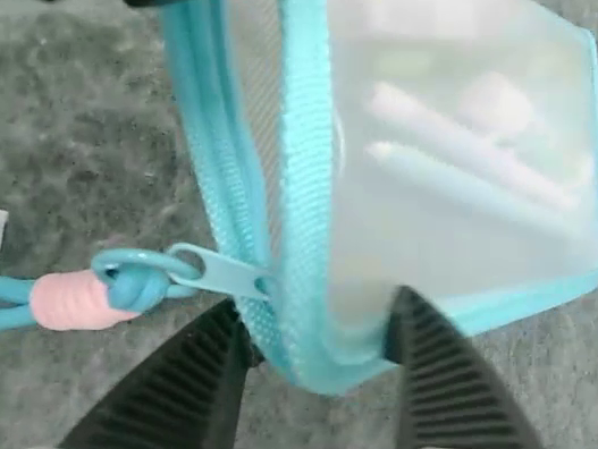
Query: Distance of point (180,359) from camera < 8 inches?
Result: Yep
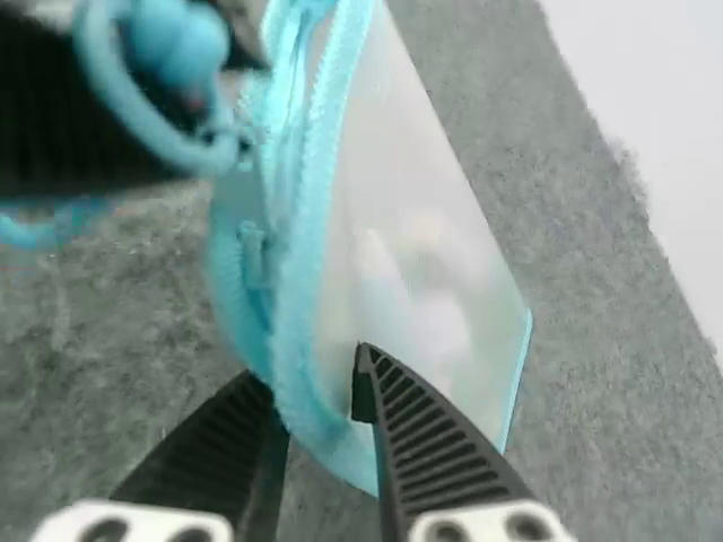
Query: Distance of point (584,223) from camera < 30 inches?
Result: Yep
